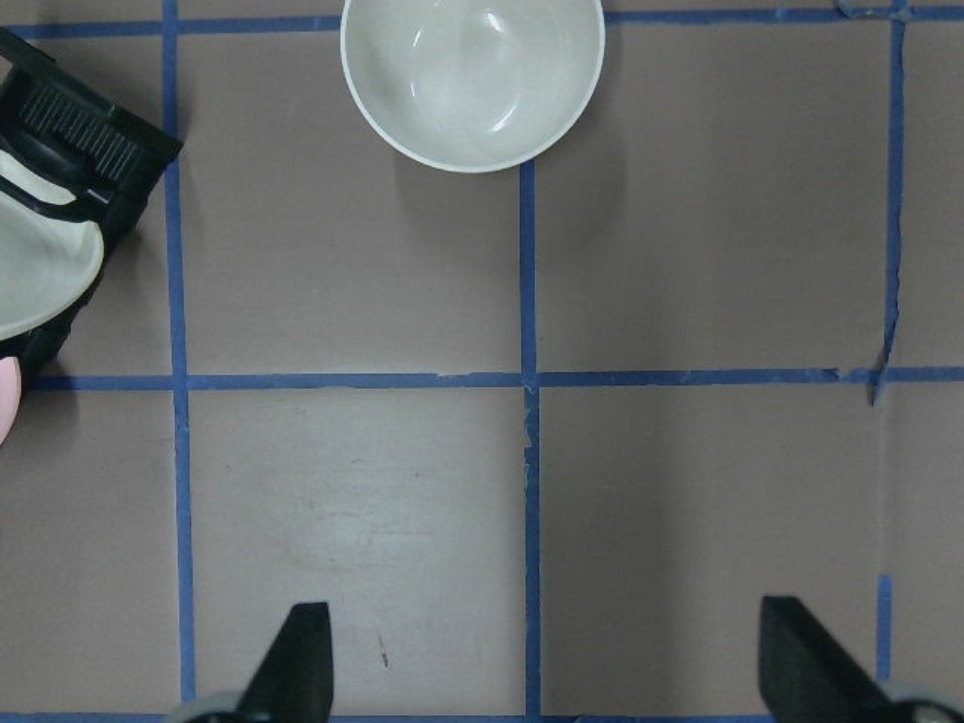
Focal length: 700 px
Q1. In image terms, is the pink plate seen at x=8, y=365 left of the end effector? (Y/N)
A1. Y

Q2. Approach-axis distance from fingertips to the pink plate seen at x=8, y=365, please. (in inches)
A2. Around 11.3 in forward.

